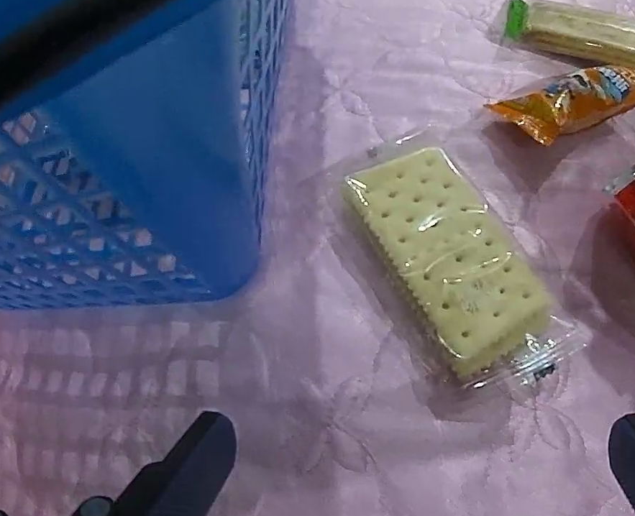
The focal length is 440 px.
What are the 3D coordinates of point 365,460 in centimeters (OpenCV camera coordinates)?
(1.3, 6.2, 12.5)

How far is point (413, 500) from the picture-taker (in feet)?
0.388

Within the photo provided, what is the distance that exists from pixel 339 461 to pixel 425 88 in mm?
159

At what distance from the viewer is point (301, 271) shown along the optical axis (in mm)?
153

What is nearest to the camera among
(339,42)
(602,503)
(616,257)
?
(602,503)

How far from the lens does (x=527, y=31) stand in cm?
19.5

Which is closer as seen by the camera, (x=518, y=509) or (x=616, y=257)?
(x=518, y=509)

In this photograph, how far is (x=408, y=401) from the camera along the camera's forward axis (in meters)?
0.132

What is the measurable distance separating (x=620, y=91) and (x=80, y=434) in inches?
10.66

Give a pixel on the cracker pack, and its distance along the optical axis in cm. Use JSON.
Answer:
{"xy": [449, 270], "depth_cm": 13.5}

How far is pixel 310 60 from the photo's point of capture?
19.9 cm

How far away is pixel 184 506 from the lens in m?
0.081

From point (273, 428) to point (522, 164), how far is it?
5.52 inches

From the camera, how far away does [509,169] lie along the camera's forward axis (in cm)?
16.6

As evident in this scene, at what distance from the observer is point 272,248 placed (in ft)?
0.514

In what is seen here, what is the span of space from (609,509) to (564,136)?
15.9 cm

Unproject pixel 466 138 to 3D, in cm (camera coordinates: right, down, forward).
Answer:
(6.1, -5.1, 17.4)

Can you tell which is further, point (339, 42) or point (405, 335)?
point (339, 42)
